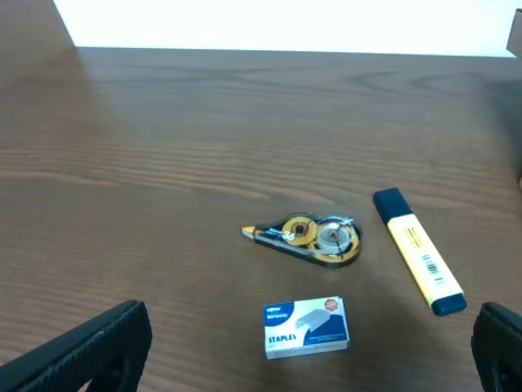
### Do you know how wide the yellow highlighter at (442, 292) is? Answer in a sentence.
The yellow highlighter at (442, 292) measures 2.4 centimetres across.

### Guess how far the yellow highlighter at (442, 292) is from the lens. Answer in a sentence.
From the lens, the yellow highlighter at (442, 292) is about 23.9 centimetres away.

